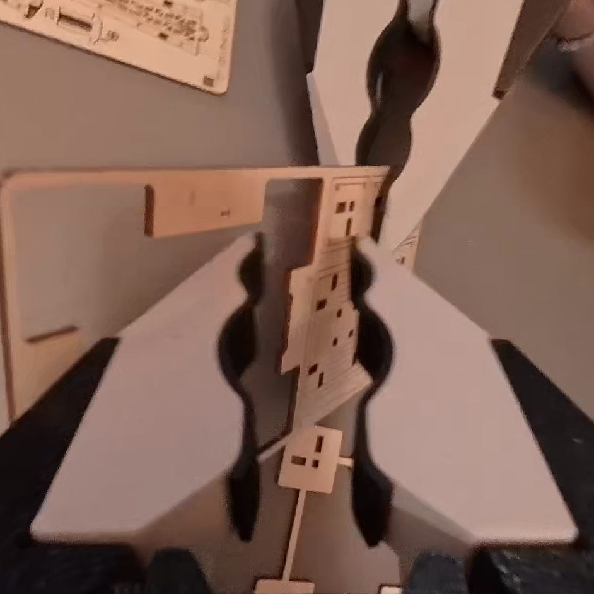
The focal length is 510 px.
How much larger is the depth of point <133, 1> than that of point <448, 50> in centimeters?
around 3.7 cm
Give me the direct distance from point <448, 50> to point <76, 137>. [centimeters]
around 12.9 cm
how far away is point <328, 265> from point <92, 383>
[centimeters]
around 9.0 cm
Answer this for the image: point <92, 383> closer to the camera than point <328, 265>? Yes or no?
yes
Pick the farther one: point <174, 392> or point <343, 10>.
point <343, 10>
